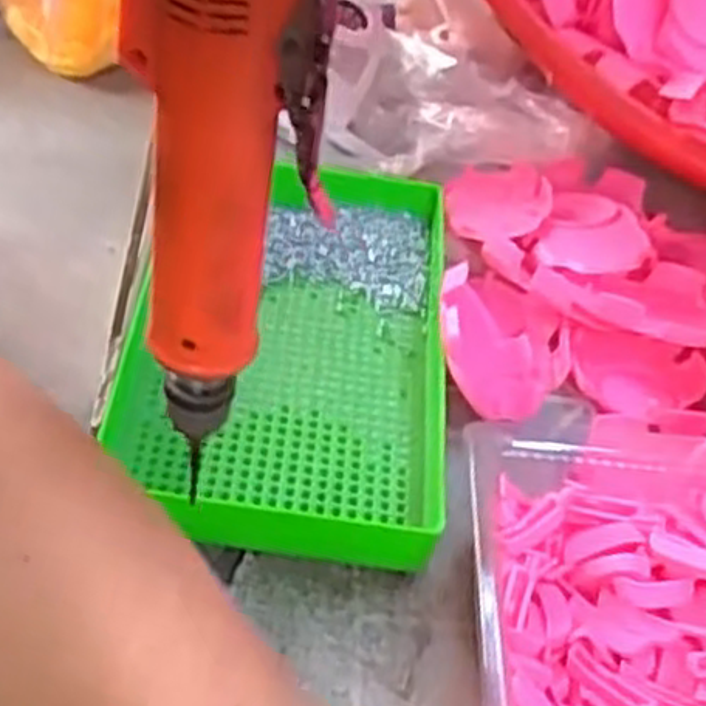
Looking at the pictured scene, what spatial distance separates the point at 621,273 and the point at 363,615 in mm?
241

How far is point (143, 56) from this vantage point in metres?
0.261

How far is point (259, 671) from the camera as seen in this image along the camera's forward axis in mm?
264

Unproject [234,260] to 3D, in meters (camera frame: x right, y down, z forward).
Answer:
(-0.033, -0.025, 0.286)

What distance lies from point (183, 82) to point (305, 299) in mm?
303

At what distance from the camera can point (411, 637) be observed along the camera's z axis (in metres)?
0.428

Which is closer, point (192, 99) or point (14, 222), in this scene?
point (192, 99)

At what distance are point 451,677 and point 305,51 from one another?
259 millimetres

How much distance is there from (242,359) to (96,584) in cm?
8.2

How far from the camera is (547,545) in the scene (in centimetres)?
42.8

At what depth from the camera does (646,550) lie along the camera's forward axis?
1.393 ft

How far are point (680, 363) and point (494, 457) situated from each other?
0.550 feet

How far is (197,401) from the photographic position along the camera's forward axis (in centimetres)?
33.7

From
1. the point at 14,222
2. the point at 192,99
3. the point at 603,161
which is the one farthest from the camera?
the point at 14,222

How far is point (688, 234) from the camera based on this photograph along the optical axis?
2.101 ft

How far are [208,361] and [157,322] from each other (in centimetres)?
1.9

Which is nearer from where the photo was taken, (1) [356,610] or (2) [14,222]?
(1) [356,610]

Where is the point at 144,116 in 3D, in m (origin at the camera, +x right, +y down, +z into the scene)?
(-0.376, -0.420, 1.872)

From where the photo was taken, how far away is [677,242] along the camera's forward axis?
2.106 feet

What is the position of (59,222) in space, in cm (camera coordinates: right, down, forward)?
(-50.3, -22.2, 176.4)

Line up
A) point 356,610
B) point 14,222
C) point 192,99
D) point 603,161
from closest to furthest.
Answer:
point 192,99, point 356,610, point 603,161, point 14,222

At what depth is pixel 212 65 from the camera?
0.251 meters
